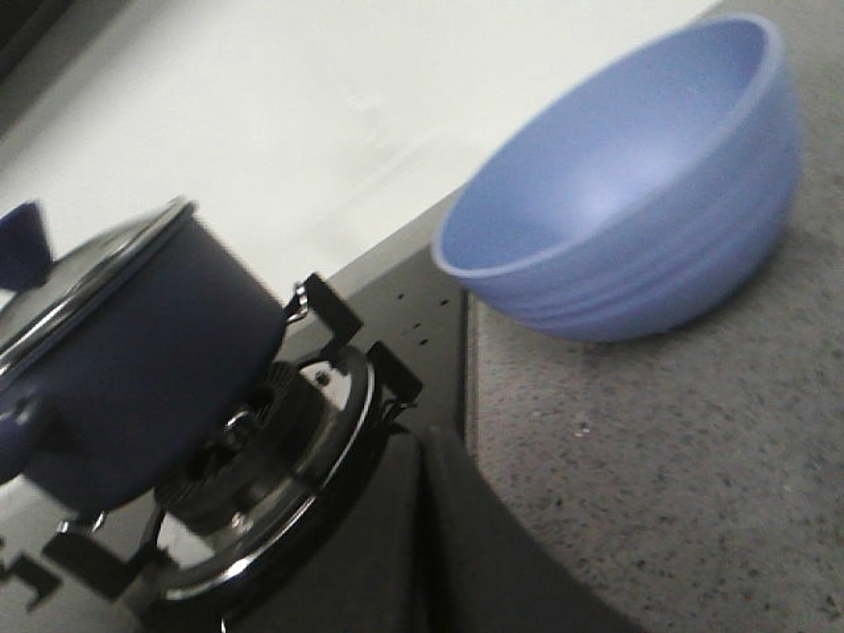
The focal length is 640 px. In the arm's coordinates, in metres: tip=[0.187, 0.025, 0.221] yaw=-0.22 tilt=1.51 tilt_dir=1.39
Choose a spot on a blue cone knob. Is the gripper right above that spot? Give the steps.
Blue cone knob: at (24, 249)
Going straight down, the gripper lands: below the picture
Error right in the picture: about -0.170 m
Error up in the picture: about 0.212 m
Picture right, in the arm's axes = (cos(yaw), sin(yaw)) = (cos(-0.22), sin(-0.22)) = (0.976, -0.218)
Picture up, in the arm's axes = (-sin(yaw), cos(yaw)) = (0.218, 0.976)
Move = error right * picture right + error up * picture up = -0.170 * (0.976, -0.218) + 0.212 * (0.218, 0.976) = (-0.120, 0.244) m
New position = tip + move = (0.187, 0.025) + (-0.120, 0.244) = (0.067, 0.269) m
Length of the move = sqrt((-0.120)^2 + 0.244^2) = 0.272 m
Lined up (within 0.02 m)? 0.272 >= 0.02, so no
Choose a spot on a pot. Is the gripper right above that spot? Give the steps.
Pot: at (139, 336)
Going straight down, the gripper lands: below the picture
Error right in the picture: about -0.134 m
Error up in the picture: about 0.167 m
Picture right, in the arm's axes = (cos(yaw), sin(yaw)) = (cos(-0.22), sin(-0.22)) = (0.976, -0.218)
Picture up, in the arm's axes = (-sin(yaw), cos(yaw)) = (0.218, 0.976)
Move = error right * picture right + error up * picture up = -0.134 * (0.976, -0.218) + 0.167 * (0.218, 0.976) = (-0.094, 0.192) m
New position = tip + move = (0.187, 0.025) + (-0.094, 0.192) = (0.093, 0.217) m
Length of the move = sqrt((-0.094)^2 + 0.192^2) = 0.214 m
Lined up (within 0.02 m)? 0.214 >= 0.02, so no
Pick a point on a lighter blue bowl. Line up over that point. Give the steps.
Lighter blue bowl: at (602, 194)
Going straight down, the gripper lands: below the picture
Error right in the picture: about 0.066 m
Error up in the picture: about 0.228 m
Picture right, in the arm's axes = (cos(yaw), sin(yaw)) = (cos(-0.22), sin(-0.22)) = (0.976, -0.218)
Picture up, in the arm's axes = (-sin(yaw), cos(yaw)) = (0.218, 0.976)
Move = error right * picture right + error up * picture up = 0.066 * (0.976, -0.218) + 0.228 * (0.218, 0.976) = (0.114, 0.208) m
New position = tip + move = (0.187, 0.025) + (0.114, 0.208) = (0.301, 0.233) m
Length of the move = sqrt(0.114^2 + 0.208^2) = 0.237 m
Already lined up (within 0.02 m)? 0.237 >= 0.02, so no
